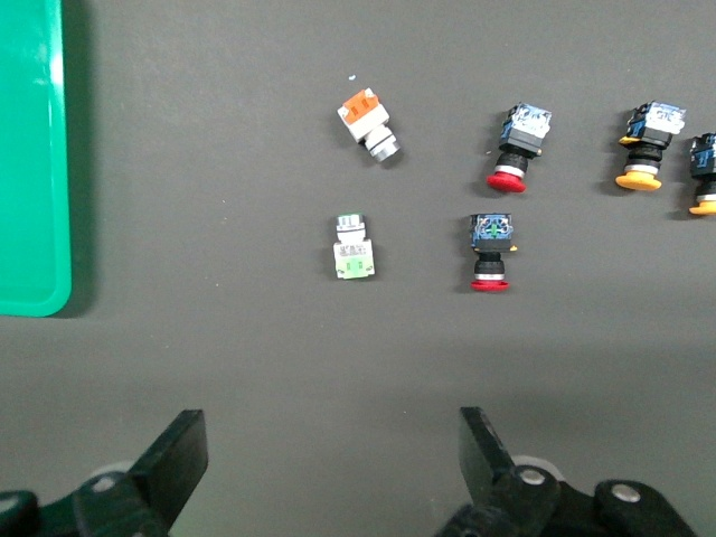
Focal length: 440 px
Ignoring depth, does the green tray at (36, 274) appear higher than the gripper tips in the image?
Yes.
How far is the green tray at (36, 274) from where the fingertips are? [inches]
About 17in straight-line.
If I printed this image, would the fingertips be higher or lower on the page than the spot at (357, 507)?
In the image, the fingertips appear higher than the spot at (357, 507).
